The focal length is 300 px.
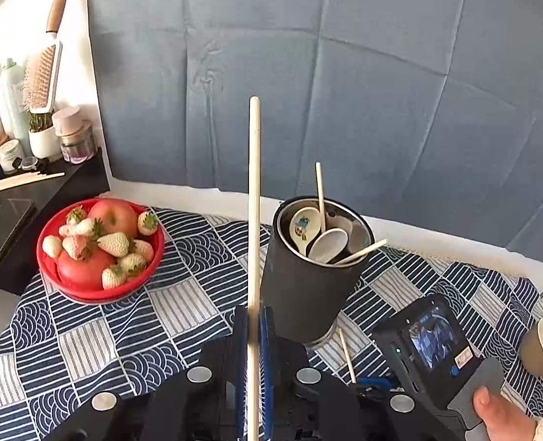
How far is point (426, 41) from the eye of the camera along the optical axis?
0.351 m

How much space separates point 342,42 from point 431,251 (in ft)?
1.436

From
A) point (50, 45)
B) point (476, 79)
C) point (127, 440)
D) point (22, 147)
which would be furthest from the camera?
point (22, 147)

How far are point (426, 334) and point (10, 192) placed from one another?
2.157 feet

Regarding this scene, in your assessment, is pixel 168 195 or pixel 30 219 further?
pixel 168 195

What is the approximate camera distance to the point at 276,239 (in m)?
0.286

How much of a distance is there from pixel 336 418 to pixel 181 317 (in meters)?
0.347

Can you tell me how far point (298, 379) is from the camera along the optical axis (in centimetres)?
7.6

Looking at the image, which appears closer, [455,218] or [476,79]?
[476,79]

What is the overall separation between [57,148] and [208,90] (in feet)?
1.042

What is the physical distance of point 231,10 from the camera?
0.360 metres

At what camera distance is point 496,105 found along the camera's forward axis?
15.11 inches

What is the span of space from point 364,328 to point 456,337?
186 millimetres

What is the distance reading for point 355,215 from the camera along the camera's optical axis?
12.86 inches

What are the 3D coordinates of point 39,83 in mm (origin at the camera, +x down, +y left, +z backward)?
(-221, 348, -331)

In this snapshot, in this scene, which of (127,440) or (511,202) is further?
(511,202)

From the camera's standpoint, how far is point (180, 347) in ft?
1.116

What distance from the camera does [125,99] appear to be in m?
0.466

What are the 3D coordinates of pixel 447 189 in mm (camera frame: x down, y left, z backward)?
(-62, -333, -506)

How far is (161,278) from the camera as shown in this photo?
0.408 meters

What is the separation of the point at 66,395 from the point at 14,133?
533 mm

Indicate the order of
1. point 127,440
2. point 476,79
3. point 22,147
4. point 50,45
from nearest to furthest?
1. point 127,440
2. point 50,45
3. point 476,79
4. point 22,147

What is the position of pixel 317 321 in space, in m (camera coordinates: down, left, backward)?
(0.112, -0.053, -0.326)
